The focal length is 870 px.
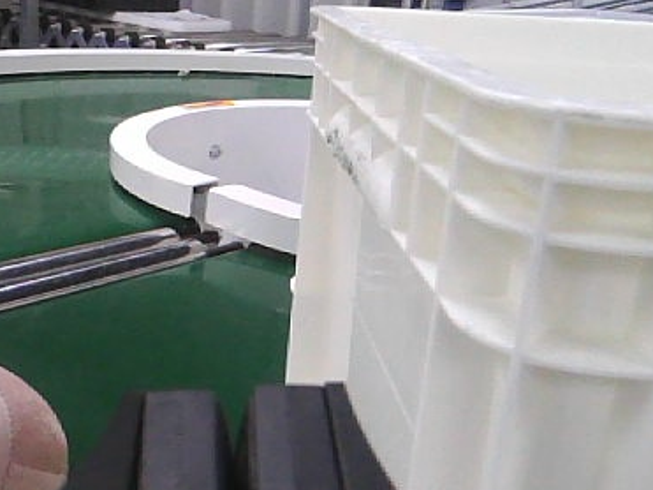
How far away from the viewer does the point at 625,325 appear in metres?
0.192

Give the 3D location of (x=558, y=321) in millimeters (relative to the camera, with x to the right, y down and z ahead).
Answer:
(48, 16, 190)

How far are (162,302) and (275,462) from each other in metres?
0.532

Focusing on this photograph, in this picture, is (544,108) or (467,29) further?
(467,29)

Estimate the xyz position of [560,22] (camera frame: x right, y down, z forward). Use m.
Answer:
(0.112, -0.108, 0.438)

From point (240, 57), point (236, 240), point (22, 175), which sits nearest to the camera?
point (236, 240)

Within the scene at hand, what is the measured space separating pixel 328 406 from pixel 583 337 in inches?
3.87

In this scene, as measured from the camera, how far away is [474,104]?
195 mm

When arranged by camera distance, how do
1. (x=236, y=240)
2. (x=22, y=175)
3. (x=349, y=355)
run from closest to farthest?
(x=349, y=355) → (x=236, y=240) → (x=22, y=175)

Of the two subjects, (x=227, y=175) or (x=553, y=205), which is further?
(x=227, y=175)

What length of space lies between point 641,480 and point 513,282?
5.8 cm

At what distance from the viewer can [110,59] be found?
1.640 metres

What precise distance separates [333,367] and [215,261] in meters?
0.315

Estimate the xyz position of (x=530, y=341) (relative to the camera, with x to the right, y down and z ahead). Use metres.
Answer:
(0.043, 0.020, 0.191)

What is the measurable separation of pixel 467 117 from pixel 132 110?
1153 mm

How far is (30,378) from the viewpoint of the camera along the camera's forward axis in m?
0.495

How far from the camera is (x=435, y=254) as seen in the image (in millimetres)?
226

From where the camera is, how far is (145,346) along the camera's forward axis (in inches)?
21.58

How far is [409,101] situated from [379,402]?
0.386 feet

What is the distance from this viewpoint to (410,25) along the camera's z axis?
1.413 ft

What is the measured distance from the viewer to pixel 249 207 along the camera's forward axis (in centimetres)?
73.1

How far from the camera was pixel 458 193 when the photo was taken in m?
0.202

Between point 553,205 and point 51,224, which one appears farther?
point 51,224
